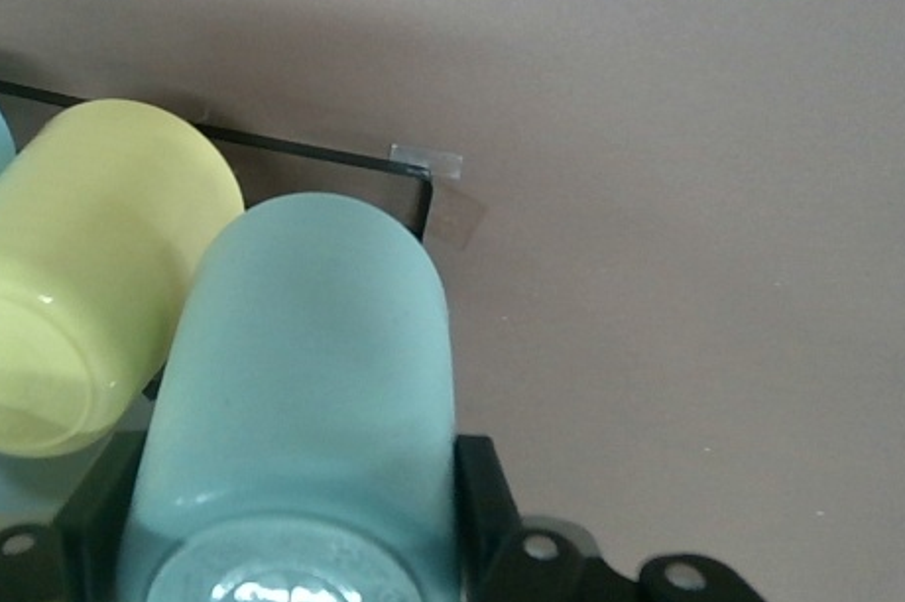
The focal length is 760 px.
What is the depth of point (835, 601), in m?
0.386
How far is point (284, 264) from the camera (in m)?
0.168
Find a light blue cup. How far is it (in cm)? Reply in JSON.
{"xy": [294, 536], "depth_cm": 11.4}
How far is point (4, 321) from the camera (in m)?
0.167
